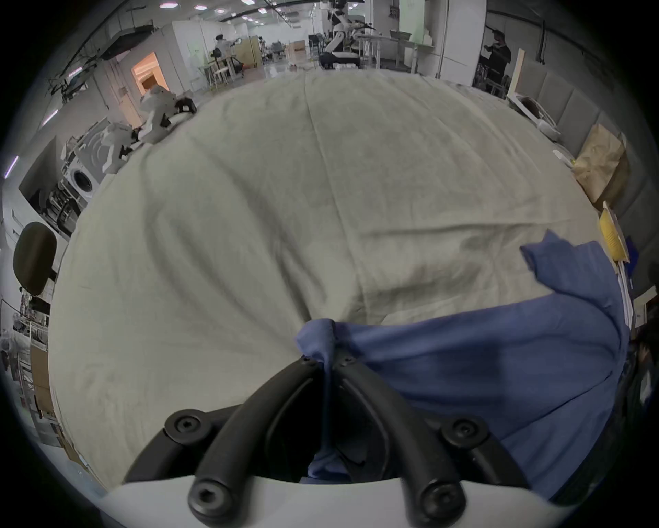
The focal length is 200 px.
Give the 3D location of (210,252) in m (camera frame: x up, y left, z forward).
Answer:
(0.010, 0.092, 0.133)

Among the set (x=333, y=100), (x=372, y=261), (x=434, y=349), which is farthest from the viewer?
(x=333, y=100)

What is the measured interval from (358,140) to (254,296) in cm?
19.4

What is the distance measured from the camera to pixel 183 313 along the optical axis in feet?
0.367

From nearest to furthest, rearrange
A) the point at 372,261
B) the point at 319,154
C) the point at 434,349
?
the point at 434,349 < the point at 372,261 < the point at 319,154

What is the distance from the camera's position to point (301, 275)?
121 mm

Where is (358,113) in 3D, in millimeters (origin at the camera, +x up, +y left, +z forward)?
(226, -43, 233)

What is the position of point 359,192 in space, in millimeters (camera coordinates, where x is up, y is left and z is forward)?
(59, -24, 152)

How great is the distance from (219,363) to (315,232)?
0.108 metres

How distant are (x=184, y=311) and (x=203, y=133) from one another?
34.4cm

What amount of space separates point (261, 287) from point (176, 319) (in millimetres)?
73

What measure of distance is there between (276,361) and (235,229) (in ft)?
0.339

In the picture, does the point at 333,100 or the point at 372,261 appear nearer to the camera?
the point at 372,261

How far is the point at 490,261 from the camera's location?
0.118 metres

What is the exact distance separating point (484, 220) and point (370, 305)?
13.2cm

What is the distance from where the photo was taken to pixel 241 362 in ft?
0.318

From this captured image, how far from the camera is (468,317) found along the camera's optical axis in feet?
0.309

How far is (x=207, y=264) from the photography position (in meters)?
0.128

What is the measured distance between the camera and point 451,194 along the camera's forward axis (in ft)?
0.491

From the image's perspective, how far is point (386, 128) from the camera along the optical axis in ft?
0.680

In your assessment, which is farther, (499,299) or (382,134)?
(382,134)

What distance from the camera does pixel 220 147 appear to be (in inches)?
8.46

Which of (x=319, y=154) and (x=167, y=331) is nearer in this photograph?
(x=167, y=331)
